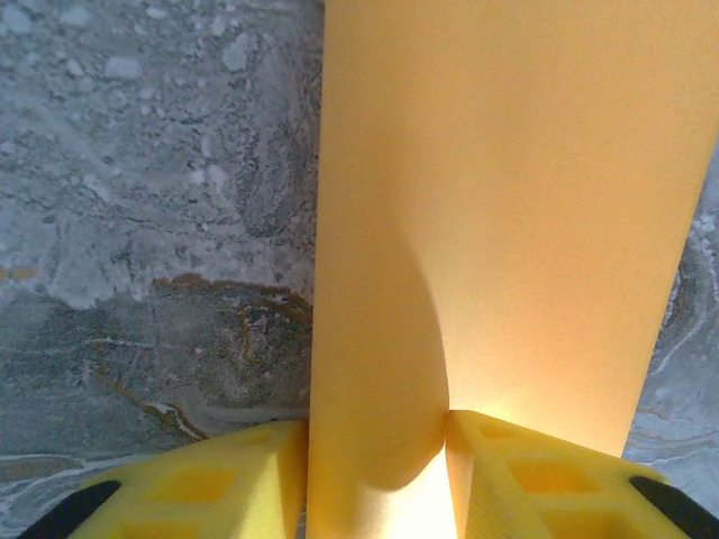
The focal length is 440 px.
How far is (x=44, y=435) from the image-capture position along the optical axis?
0.245 ft

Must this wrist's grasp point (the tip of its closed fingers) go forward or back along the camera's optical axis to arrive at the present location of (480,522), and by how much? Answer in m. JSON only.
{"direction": "back", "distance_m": 0.027}

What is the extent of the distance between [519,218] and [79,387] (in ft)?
0.27

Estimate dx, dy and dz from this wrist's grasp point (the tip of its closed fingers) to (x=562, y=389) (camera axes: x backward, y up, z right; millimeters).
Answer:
(-10, 7, 45)

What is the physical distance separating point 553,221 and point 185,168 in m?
0.07

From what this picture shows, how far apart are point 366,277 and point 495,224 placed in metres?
0.03

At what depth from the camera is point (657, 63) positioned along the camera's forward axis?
0.08 m

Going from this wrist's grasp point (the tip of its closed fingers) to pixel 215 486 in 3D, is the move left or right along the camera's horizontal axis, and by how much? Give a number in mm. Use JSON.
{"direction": "left", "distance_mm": 26}

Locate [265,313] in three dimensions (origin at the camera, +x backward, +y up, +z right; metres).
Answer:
(-0.079, -0.008, -0.018)

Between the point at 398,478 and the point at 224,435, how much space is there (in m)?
0.04

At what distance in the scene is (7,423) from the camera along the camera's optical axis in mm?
72

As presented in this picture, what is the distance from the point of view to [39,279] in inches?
2.62

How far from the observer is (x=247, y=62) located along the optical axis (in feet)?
0.21

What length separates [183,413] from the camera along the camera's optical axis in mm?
81

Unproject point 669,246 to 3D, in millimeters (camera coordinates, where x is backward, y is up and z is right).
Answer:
(-102, 6, 71)

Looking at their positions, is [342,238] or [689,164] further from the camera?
[689,164]

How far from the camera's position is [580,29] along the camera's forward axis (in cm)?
7.5

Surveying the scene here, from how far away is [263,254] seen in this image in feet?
0.25

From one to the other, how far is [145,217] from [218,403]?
3.7 cm

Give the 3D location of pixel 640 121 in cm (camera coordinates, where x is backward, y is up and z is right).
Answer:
(-8.7, 3.0, 5.5)

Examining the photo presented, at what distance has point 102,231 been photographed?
0.07m

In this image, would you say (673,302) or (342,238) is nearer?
(342,238)

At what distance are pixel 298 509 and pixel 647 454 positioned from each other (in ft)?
0.35

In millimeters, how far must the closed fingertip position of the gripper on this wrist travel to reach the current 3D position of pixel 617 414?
70
